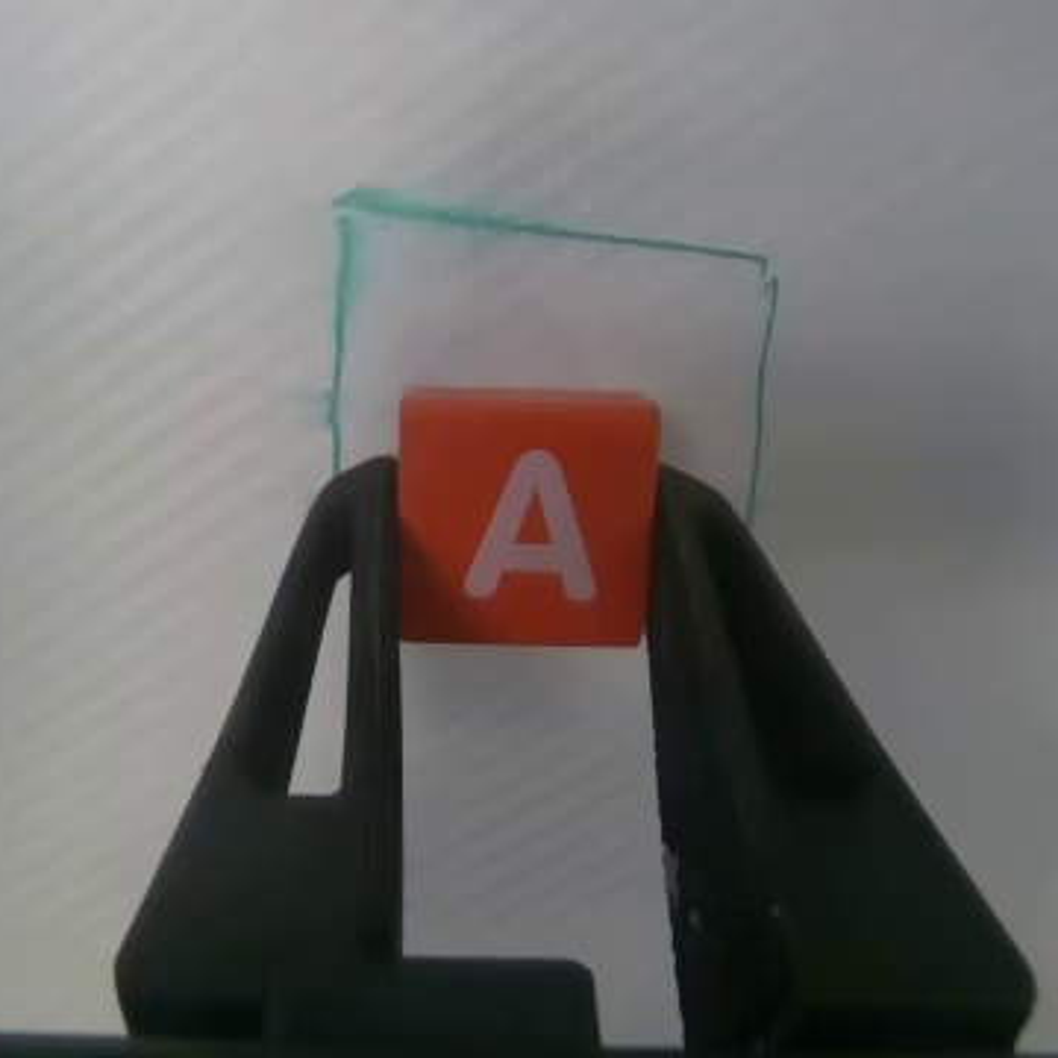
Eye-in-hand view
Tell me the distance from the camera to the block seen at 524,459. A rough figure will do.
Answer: approx. 110 mm
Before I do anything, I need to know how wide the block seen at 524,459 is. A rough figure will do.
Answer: approx. 29 mm
